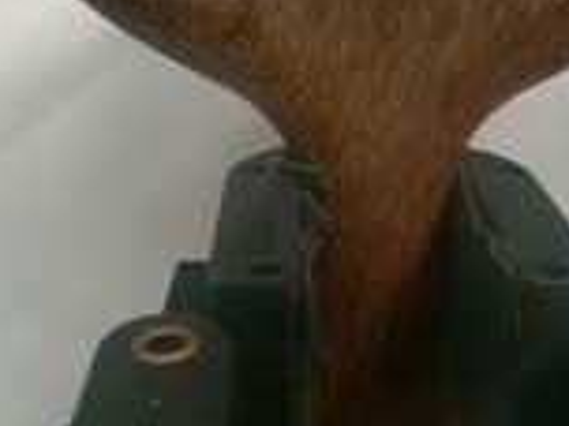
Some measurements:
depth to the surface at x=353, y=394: 0.087 metres
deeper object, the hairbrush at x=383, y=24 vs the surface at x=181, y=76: the surface at x=181, y=76
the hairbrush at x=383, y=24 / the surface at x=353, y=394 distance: 0.039 metres
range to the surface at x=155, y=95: 0.250 metres
